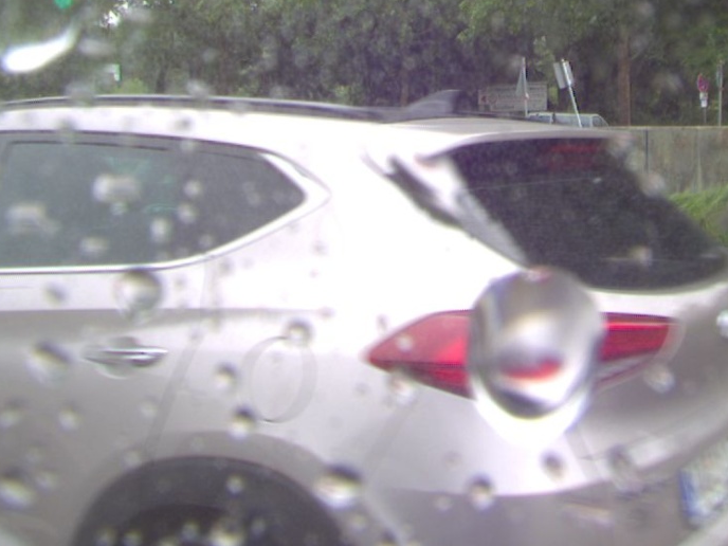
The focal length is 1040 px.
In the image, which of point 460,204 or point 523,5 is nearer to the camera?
point 460,204

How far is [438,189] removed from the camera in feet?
7.28

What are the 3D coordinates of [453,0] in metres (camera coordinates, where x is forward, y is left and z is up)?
(45.56, -4.04, 11.76)

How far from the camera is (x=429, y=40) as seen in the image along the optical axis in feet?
177

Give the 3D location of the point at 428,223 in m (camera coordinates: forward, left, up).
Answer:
(2.19, -0.14, 0.10)

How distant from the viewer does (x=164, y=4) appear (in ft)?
202

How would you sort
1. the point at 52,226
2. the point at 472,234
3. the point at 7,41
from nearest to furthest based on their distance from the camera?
the point at 472,234 < the point at 52,226 < the point at 7,41

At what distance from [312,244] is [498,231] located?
419 mm

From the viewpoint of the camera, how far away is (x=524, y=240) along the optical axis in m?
2.12

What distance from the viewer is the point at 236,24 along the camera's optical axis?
48310mm

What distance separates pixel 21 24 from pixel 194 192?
41.8 m

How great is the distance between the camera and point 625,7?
918cm

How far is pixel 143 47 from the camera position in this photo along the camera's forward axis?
52406 millimetres

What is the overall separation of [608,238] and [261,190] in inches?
29.9

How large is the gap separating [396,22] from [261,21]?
852cm

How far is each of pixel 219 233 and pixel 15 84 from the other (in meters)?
39.8

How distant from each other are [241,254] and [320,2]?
43.2m

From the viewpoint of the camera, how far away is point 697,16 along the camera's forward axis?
8374 mm

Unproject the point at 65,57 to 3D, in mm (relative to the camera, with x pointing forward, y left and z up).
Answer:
(39580, 11386, 7927)

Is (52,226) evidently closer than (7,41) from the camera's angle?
Yes

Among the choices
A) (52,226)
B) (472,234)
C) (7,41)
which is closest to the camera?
(472,234)

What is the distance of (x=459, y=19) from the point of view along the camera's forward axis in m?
42.9
